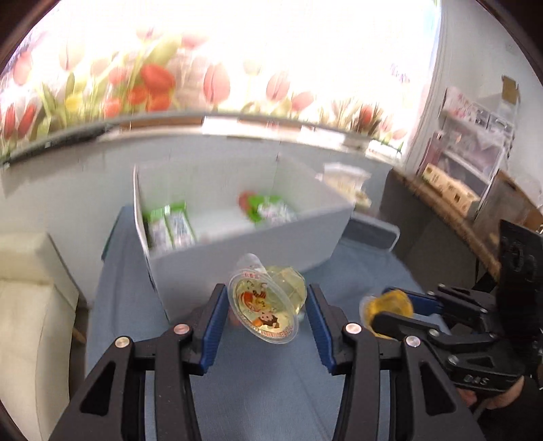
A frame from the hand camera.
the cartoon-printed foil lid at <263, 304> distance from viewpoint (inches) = 4
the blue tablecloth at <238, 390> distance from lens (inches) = 7
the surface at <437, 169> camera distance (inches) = 23
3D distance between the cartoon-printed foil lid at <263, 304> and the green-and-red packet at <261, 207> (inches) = 12
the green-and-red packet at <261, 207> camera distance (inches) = 16
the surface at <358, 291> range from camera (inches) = 13
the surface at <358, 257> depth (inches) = 15
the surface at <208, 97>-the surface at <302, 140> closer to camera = surface at <208, 97>
